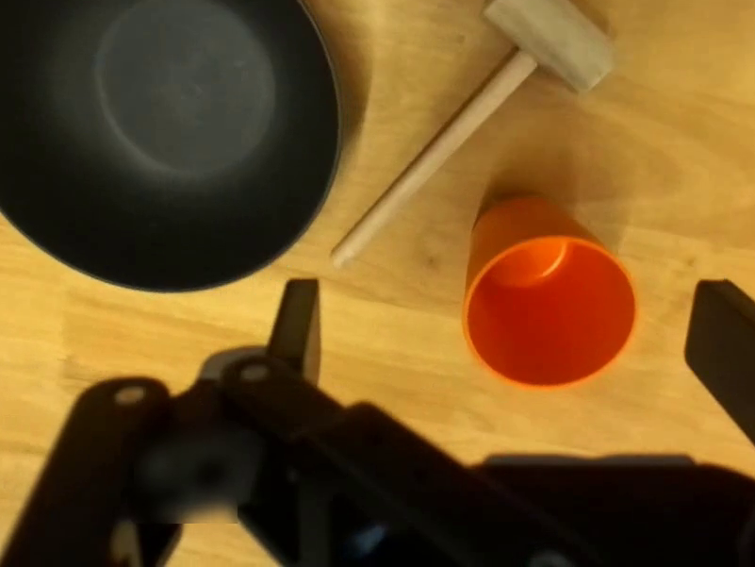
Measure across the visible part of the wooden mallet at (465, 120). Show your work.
Physical size ≈ 17.9 cm
Edges: (333, 262), (573, 6)
Size in the image = √((573 − 333)² + (262 − 6)²) = 351 px
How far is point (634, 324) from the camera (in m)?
0.303
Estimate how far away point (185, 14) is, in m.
0.341
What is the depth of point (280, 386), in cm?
11.1
